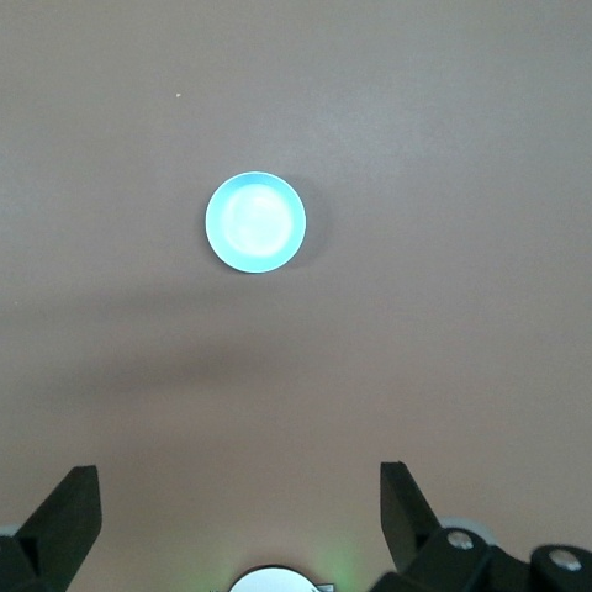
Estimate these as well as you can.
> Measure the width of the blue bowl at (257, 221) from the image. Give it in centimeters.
Approximately 11.9 cm.
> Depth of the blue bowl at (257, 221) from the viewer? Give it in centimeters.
Approximately 59.7 cm.
